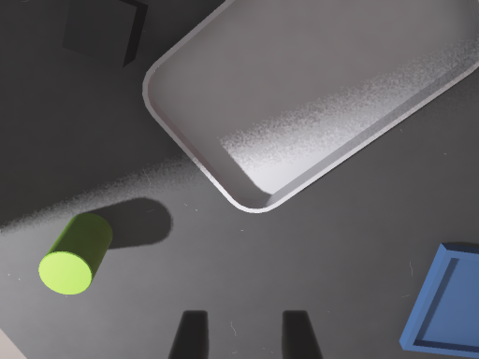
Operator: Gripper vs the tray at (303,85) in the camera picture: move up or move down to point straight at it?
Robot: up
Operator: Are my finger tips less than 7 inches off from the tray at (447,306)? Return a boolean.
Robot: false
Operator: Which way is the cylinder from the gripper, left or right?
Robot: left
